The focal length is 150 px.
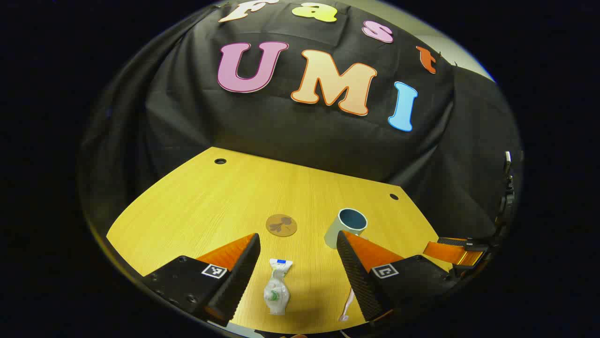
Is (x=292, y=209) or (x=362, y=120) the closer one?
(x=292, y=209)

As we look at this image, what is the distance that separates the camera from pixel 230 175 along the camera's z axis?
51.4 cm

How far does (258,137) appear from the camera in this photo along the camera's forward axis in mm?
643

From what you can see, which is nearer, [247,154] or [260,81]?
[260,81]

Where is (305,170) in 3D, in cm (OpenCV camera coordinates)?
(2.8, -1.5, 69.3)

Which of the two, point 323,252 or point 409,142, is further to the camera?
point 409,142

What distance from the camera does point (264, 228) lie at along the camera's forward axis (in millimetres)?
342

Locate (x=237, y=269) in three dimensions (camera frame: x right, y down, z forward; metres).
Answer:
(-0.041, 0.072, 0.074)

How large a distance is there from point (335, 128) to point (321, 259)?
1.838 ft

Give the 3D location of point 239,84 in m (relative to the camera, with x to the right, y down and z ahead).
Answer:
(-0.251, -0.419, 0.490)

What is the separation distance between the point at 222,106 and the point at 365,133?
667mm

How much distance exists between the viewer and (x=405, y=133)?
59.6 cm

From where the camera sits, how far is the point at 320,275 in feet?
0.802

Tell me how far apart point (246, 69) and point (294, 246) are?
2.360 ft

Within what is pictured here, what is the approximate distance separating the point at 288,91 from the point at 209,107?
1.240 feet

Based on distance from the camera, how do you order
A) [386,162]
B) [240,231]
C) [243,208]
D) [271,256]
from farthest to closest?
[386,162], [243,208], [240,231], [271,256]

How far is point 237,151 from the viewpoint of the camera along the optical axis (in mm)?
689

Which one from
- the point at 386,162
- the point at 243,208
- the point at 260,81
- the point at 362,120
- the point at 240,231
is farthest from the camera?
the point at 386,162

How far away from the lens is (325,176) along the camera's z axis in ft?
2.212

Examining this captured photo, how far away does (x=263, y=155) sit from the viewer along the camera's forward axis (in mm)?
693

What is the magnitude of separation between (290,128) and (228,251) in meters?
0.599

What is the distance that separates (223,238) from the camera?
27.9 centimetres

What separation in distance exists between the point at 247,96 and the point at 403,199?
0.912 metres
